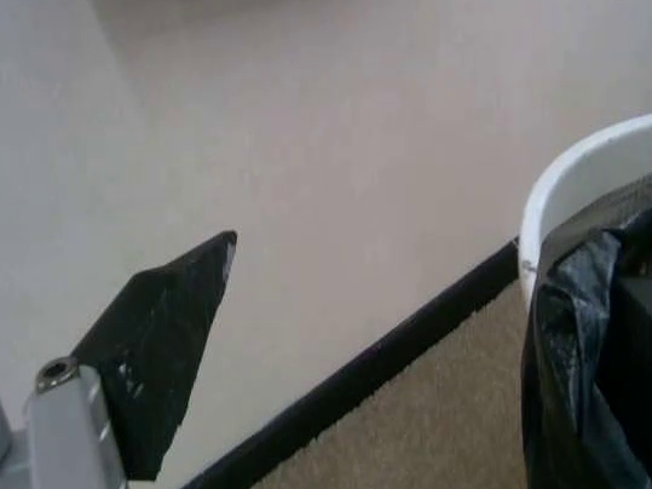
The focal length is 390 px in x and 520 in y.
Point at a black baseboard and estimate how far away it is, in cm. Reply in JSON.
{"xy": [318, 409], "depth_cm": 47.6}
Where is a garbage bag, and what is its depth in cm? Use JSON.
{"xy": [633, 355], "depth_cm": 8.8}
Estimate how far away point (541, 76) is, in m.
0.497
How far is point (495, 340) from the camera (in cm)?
53.4
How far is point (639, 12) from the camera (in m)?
0.554
